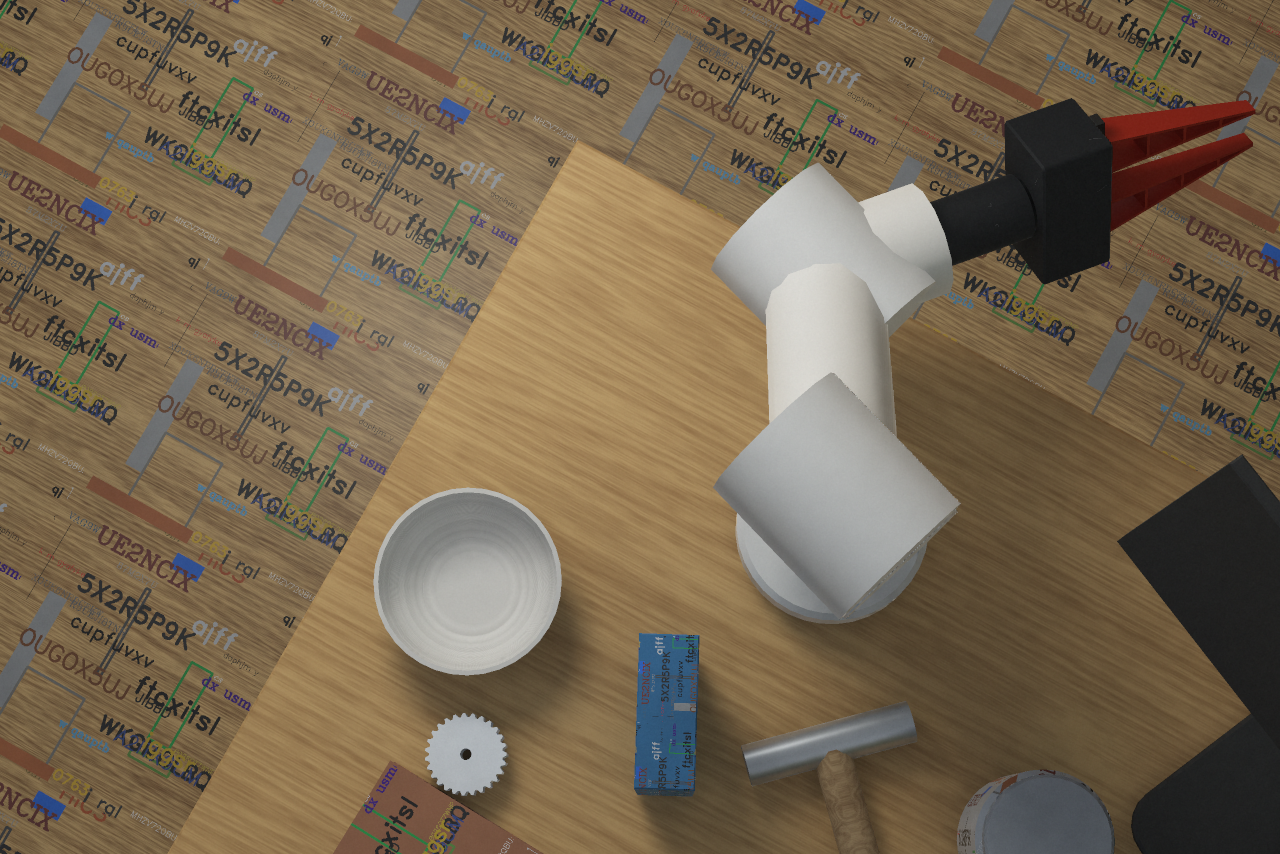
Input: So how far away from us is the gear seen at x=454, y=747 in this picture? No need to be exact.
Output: 5 feet
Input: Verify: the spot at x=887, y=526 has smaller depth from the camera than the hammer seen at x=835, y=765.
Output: Yes
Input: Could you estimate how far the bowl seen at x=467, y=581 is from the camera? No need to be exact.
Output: 5 feet
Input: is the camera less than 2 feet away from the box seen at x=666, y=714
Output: No
